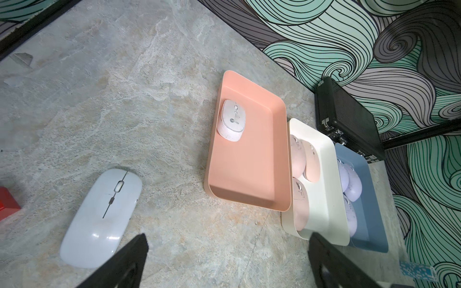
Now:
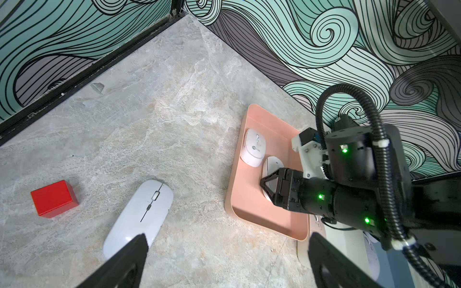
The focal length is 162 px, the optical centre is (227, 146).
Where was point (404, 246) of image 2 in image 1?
moved
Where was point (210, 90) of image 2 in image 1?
[177, 57]
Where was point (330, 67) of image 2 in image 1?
[313, 23]
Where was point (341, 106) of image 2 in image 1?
[324, 68]
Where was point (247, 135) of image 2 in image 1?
[224, 107]
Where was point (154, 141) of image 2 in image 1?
[112, 122]
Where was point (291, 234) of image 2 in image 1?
[275, 205]
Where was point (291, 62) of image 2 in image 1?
[271, 18]
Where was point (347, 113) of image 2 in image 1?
[330, 75]
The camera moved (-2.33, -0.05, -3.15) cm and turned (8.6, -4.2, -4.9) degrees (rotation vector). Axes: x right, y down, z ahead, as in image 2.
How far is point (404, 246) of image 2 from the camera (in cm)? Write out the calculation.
Match in image 1: it moved, so can't triangulate
Estimated depth ≈ 14.6 cm
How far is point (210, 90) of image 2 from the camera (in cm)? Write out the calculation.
Match in image 1: (177, 57)
Lens distortion: small, but non-square pixels can throw off triangulation
Estimated depth ≈ 41.5 cm
